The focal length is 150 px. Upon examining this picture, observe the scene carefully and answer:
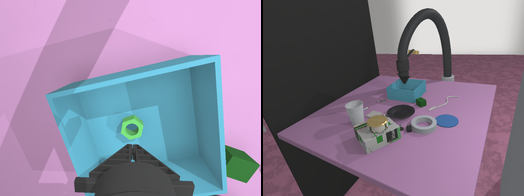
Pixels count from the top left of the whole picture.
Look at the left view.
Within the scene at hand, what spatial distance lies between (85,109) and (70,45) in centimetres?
9.8

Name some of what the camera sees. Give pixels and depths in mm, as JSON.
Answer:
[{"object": "nut", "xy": [134, 132], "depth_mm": 241}, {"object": "bin", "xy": [164, 113], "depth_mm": 240}, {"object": "block", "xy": [239, 165], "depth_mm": 229}]

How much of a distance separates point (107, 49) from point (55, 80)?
0.093 m

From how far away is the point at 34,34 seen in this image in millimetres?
214

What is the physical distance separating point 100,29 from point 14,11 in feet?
0.393

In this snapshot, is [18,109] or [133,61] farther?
[18,109]

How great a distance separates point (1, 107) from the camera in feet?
0.801

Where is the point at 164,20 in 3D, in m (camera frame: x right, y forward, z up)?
(0.045, 0.208, 0.105)

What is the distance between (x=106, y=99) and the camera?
9.27 inches

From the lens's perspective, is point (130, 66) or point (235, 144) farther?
point (235, 144)

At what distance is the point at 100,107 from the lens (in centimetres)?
23.9

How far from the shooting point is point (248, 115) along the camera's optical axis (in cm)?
24.4

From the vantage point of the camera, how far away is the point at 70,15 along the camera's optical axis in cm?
20.7

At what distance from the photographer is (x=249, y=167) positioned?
230 millimetres

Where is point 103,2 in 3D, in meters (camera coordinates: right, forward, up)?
(-0.036, 0.202, 0.127)

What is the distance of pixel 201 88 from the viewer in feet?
0.636

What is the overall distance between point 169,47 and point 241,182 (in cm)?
28.0
